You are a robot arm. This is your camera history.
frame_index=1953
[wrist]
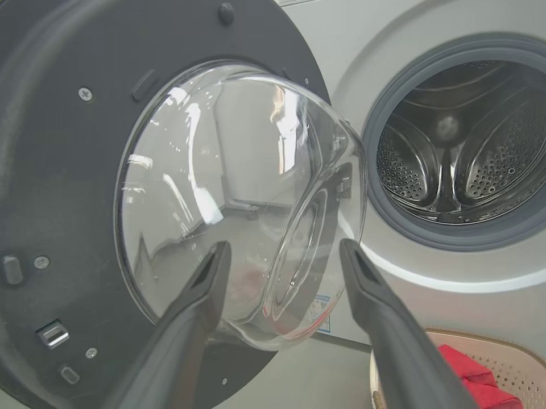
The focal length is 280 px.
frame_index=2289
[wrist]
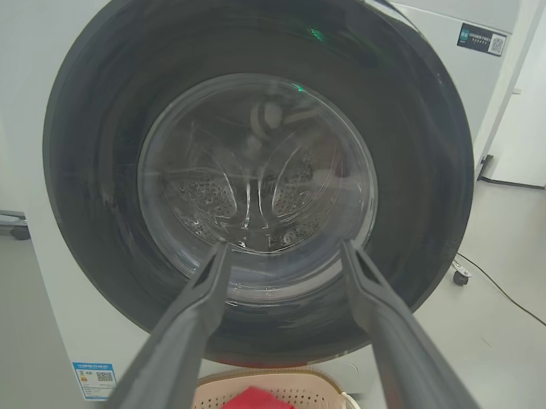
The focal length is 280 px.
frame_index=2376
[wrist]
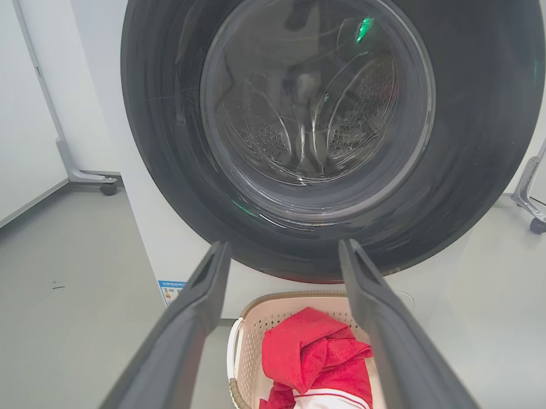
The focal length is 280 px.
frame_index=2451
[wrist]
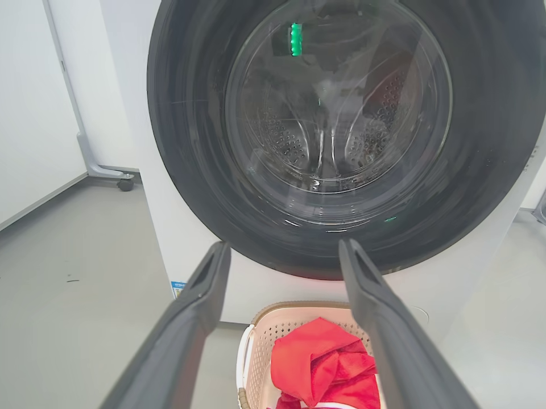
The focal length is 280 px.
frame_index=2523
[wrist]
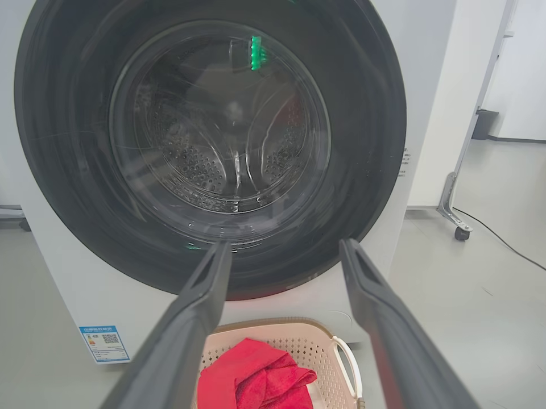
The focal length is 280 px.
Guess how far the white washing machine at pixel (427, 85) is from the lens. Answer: Around 0.360m.
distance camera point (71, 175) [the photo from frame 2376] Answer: Around 1.067m.
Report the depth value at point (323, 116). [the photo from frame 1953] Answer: Around 0.275m.
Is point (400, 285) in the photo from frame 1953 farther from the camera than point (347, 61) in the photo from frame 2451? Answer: Yep.
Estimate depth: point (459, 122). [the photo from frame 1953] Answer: Around 0.659m.
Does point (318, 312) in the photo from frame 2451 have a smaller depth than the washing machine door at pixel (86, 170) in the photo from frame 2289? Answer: Nope.
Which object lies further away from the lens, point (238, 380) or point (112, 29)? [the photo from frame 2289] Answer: Point (238, 380).
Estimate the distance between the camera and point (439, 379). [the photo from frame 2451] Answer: Around 0.052m.
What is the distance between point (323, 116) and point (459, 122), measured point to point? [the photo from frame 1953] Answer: Around 0.568m.
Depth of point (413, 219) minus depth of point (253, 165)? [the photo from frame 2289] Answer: Around -0.066m.
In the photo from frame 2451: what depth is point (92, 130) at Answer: Around 1.009m.
